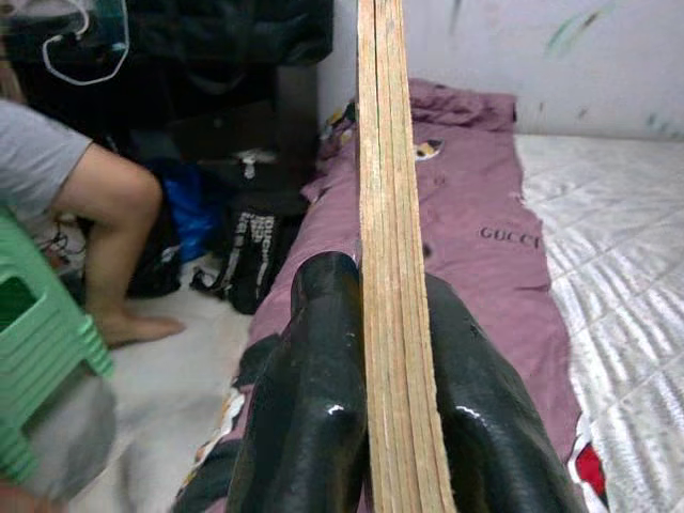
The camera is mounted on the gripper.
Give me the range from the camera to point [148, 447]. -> ~90.4 cm
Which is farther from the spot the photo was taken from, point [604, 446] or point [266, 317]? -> Point [266, 317]
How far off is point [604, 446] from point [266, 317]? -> ~45.1 cm
